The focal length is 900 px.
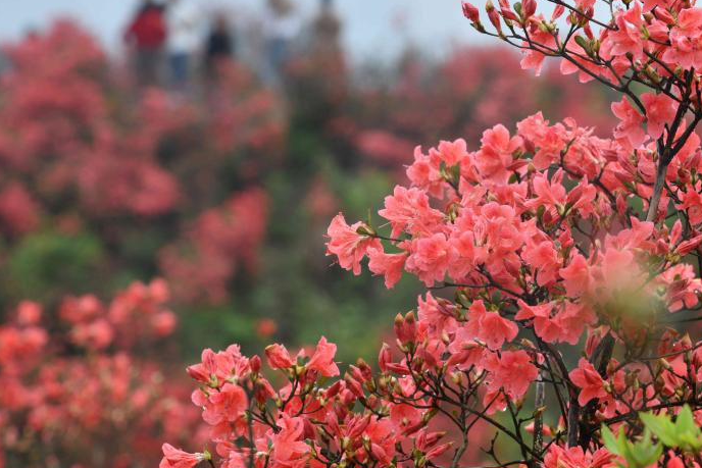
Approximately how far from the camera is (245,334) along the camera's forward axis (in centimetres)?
845

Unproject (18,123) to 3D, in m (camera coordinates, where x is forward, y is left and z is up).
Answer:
(11.90, 4.31, 1.44)

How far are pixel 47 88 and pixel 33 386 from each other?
6.58 metres

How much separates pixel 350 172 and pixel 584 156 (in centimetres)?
964

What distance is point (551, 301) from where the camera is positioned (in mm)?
1652

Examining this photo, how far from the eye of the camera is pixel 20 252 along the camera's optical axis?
954cm

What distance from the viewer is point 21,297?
8571 millimetres

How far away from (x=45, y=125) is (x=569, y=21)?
1092cm

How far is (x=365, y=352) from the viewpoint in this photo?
7.39 m

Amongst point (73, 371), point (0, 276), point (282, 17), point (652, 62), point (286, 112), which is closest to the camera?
point (652, 62)

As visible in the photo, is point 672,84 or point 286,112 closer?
point 672,84

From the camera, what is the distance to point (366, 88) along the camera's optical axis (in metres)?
12.3

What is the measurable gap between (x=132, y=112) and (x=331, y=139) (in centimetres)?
279

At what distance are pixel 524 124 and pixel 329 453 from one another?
78cm

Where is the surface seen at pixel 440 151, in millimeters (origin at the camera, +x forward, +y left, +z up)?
(1908, -191, 177)

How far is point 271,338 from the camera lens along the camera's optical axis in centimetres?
837

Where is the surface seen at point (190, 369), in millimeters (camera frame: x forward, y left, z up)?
(1743, 304, -257)

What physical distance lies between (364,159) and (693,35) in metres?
9.93

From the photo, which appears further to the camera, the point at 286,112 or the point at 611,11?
the point at 286,112

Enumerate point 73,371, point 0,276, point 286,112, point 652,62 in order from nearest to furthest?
point 652,62 < point 73,371 < point 0,276 < point 286,112

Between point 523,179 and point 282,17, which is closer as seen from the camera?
point 523,179

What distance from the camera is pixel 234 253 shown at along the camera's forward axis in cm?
981

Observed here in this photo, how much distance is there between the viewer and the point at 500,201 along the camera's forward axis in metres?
1.81
